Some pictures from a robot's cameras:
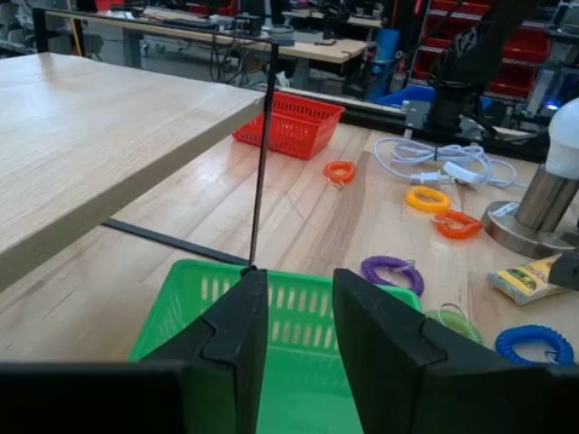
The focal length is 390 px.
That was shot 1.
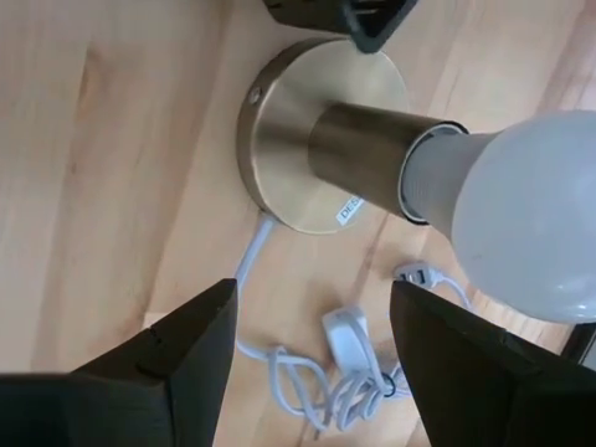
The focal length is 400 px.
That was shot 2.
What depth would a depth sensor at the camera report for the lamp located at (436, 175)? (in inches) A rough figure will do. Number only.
5

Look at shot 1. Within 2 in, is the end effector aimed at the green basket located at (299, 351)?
No

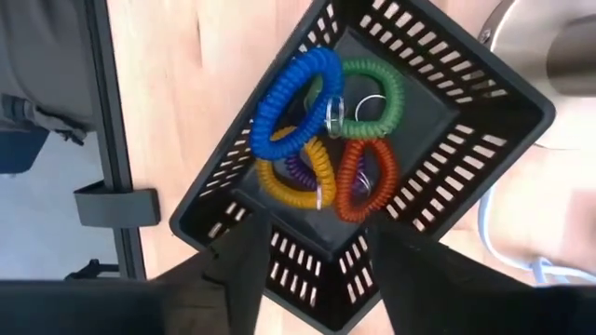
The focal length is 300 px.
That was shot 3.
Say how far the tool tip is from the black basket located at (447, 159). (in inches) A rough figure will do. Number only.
4

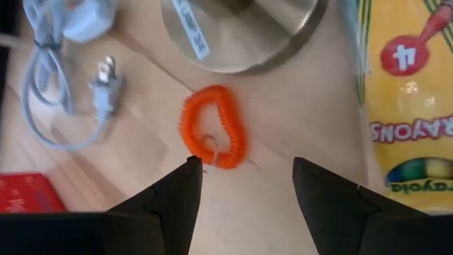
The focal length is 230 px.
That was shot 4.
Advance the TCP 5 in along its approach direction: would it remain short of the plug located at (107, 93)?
No

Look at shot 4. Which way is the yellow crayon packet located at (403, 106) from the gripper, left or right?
right

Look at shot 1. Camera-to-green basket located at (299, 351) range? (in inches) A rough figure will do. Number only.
11

